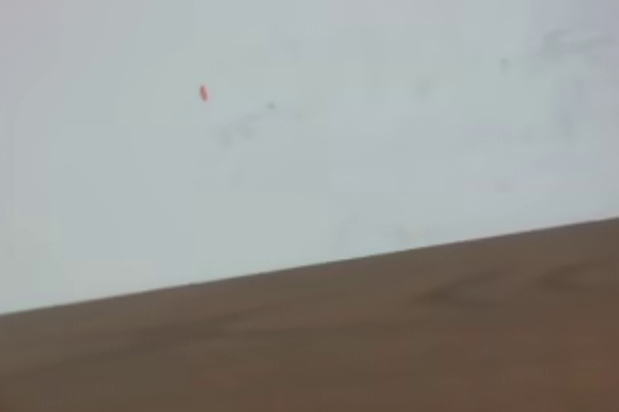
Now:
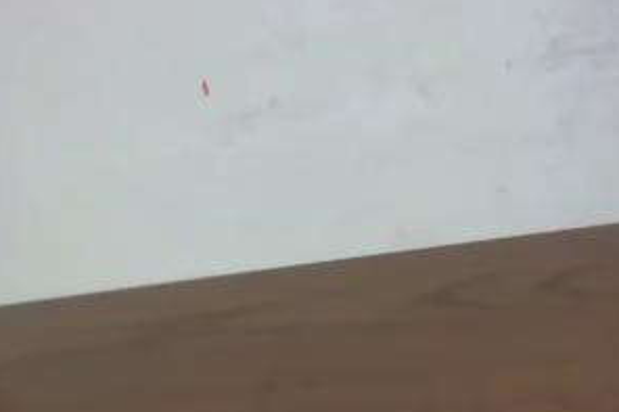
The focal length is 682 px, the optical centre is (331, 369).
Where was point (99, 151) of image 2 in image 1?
[98, 158]
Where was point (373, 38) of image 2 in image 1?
[368, 39]
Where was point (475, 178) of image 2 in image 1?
[474, 176]
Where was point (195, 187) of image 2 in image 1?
[194, 192]
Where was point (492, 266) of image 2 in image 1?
[493, 264]
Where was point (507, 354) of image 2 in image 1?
[509, 351]
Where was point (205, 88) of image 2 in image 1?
[204, 94]
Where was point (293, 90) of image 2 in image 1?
[290, 93]
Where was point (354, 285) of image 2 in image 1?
[355, 286]
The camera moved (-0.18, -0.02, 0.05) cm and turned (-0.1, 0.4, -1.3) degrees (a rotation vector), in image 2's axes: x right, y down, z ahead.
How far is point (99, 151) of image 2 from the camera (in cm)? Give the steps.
Match in image 1: (98, 158)
Lens distortion: small
Without the rotation = (98, 158) rotated by (0.1, -0.4, 1.3) degrees = (97, 151)
Shift in x = 97 - 99 = -2 px, too small to triangulate
Depth ~ 57.3 cm
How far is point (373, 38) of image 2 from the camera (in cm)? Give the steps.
Match in image 1: (368, 39)
Lens distortion: small
Without the rotation = (368, 39) rotated by (0.1, -0.4, 1.3) degrees = (371, 39)
Shift in x = 371 - 373 = -2 px, too small to triangulate
Depth ~ 51.3 cm
